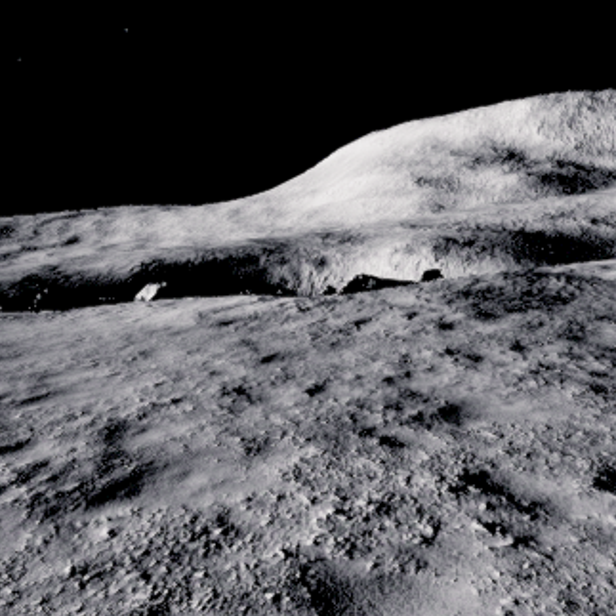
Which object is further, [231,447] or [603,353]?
[603,353]

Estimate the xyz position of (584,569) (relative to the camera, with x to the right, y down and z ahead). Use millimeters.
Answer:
(1641, 1605, 3785)

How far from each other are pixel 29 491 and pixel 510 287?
15772 millimetres

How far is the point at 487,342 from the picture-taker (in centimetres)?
1153

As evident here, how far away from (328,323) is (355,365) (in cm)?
428

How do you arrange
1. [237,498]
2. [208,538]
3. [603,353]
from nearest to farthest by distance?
[208,538] < [237,498] < [603,353]

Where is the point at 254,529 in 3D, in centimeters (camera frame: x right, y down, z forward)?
(-40, 163, 428)

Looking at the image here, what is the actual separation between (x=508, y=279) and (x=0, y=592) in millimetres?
18761

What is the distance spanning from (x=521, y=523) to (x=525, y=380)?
4.85 metres

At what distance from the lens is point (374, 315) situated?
15.1 meters

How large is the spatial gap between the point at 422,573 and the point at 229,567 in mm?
1190

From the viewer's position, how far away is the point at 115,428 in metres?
6.90

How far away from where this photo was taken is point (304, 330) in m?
13.6

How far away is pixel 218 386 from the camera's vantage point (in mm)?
8818

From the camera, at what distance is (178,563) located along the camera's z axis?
374cm

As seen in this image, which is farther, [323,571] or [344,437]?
[344,437]

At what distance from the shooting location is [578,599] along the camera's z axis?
3442 millimetres

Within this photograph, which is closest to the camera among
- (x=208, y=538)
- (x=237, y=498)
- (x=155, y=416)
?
(x=208, y=538)

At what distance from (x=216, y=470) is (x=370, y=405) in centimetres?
278

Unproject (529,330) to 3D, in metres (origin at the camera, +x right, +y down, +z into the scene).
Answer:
(4.05, 0.56, 12.31)

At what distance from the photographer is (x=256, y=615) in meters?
3.18

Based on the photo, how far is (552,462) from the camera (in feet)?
18.7

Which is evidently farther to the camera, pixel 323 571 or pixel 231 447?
pixel 231 447
